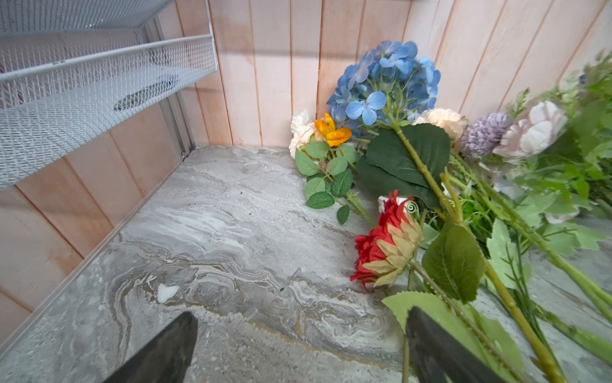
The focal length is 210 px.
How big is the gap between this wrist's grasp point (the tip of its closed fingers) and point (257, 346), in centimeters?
11.3

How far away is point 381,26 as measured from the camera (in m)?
0.35

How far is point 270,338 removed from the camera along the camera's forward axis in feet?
0.60

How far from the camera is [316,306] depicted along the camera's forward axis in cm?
20.4

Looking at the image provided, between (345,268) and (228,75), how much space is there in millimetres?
386

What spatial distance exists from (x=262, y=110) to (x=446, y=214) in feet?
1.20

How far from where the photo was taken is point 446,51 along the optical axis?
368mm

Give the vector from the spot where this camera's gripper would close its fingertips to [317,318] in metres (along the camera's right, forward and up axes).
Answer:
(0.017, 0.102, -0.052)

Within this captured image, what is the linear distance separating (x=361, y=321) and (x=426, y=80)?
1.025 feet

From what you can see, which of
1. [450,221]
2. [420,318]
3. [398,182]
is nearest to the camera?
[420,318]

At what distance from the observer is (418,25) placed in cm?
35.1

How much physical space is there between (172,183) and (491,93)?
0.59 meters

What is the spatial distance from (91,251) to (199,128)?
0.28m

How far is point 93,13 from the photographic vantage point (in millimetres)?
235

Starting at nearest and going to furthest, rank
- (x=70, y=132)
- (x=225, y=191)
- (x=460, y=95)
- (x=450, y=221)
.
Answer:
(x=70, y=132) < (x=450, y=221) < (x=225, y=191) < (x=460, y=95)

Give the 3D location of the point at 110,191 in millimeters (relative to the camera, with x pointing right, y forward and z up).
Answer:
(-287, 325, 9)

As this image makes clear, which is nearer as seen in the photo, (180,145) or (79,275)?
(79,275)

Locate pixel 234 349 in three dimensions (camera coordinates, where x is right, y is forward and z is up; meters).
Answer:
(-0.054, 0.178, -0.118)

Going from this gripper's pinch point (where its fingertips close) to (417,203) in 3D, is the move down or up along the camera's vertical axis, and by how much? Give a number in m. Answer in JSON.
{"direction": "up", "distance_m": 0.045}

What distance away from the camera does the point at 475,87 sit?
395 millimetres

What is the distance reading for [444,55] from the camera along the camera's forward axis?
37.2 cm

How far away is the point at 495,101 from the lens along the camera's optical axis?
405 millimetres

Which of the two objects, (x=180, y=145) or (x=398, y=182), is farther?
(x=180, y=145)

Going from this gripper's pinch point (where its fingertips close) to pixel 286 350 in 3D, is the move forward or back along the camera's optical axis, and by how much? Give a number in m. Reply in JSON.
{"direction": "forward", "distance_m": 0.083}

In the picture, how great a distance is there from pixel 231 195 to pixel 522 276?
0.35 metres

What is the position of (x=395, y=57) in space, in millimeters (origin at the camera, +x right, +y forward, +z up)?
(129, 286, 175)

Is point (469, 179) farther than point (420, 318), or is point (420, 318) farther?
point (469, 179)
